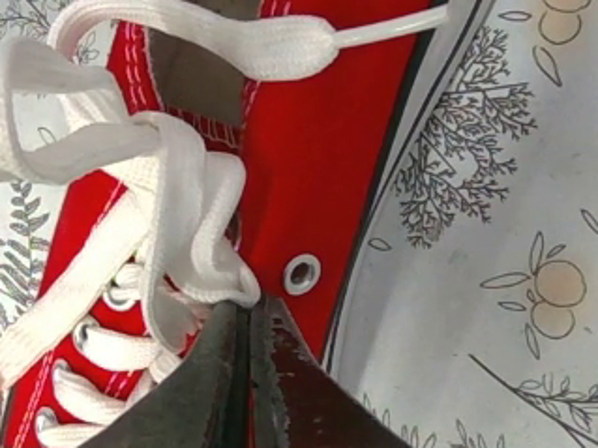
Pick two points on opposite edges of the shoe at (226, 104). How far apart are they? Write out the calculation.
Actual span ≈ 6.9 cm
Edge pixels: (56, 22), (386, 182)
Span in pixels = sqrt((386 - 56)^2 + (182 - 22)^2) = 367 px
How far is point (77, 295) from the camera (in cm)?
16.2
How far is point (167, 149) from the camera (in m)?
0.13
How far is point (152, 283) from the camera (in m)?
0.13
